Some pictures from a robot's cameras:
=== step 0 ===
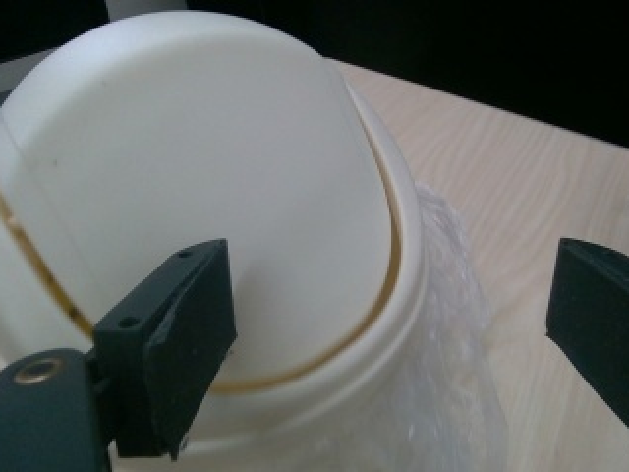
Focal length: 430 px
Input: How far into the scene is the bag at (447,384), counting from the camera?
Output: 239 mm
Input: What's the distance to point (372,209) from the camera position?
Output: 136 mm
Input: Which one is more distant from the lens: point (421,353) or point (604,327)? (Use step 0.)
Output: Point (421,353)
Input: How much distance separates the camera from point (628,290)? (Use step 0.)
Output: 69 mm
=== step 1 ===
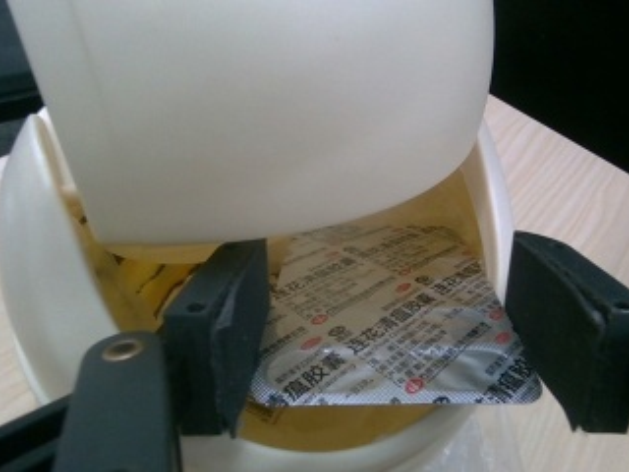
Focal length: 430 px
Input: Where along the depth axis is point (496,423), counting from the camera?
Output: 227 mm
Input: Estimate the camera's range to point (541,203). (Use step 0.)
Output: 336 mm
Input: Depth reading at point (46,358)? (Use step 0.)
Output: 65 mm
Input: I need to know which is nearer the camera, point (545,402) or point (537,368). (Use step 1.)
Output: Point (537,368)
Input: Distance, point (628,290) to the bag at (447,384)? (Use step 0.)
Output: 188 mm
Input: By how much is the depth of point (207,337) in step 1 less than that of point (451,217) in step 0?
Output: 250 mm
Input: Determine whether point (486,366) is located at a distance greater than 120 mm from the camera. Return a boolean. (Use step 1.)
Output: False
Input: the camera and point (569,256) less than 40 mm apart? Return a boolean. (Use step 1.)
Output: False
